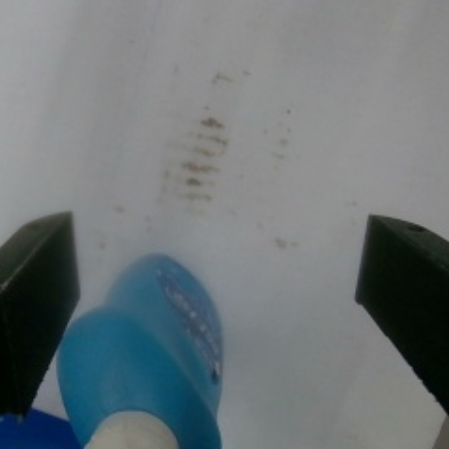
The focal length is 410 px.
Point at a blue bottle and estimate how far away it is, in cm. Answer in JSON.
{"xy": [141, 350], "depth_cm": 16.1}
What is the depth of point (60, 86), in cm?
30.8
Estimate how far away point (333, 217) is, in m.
0.300
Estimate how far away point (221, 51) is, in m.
0.295
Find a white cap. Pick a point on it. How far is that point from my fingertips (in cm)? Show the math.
Where the fingertips would meet: at (212, 251), depth ~ 11.4 cm
White cap: at (130, 429), depth ~ 13.5 cm
Ahead = object depth - fingertip depth = 13.5 - 11.4 = 2.1 cm
Right of the fingertips ~ -2.6 cm
Down from the fingertips ~ 6.1 cm
Distance = sqrt(ahead**2 + right**2 + down**2) = sqrt(2.1**2 + (-2.6)**2 + 6.1**2) = 7.0 cm
